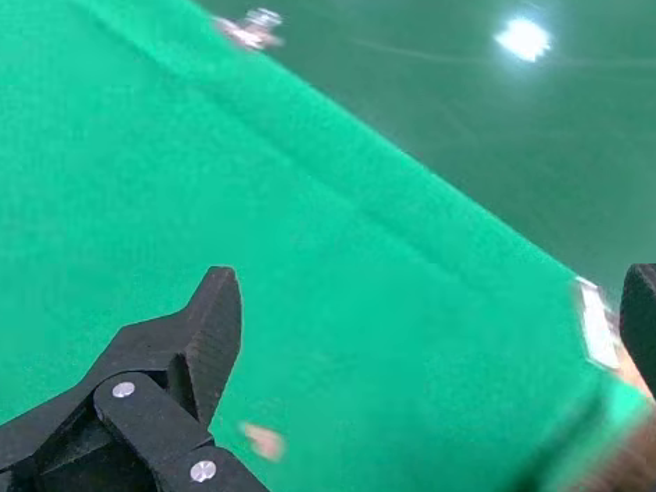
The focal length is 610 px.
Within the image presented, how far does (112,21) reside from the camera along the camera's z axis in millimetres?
720

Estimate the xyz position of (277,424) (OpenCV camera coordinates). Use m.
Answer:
(-0.037, 0.138, 0.475)

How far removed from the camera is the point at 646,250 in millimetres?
487

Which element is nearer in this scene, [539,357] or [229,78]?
[539,357]

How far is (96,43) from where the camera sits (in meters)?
0.702

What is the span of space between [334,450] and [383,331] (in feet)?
0.331

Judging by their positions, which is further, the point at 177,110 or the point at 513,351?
the point at 177,110

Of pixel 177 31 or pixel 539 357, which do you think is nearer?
pixel 539 357

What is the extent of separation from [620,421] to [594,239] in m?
0.155

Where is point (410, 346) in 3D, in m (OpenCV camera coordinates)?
(0.067, 0.081, 0.486)

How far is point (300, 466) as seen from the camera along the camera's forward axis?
45.7cm

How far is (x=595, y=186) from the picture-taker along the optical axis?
52.5cm

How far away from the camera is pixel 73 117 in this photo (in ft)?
2.143

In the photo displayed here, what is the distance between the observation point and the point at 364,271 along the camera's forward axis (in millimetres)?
524

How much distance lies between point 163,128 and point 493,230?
344 millimetres

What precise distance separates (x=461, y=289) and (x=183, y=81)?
37.2 cm

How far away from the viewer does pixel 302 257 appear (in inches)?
21.25

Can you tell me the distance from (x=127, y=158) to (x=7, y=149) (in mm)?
127

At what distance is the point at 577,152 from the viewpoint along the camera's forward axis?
0.545 m

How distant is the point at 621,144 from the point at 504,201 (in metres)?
0.128

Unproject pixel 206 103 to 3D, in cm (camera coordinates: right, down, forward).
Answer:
(-12.2, -14.6, 64.1)
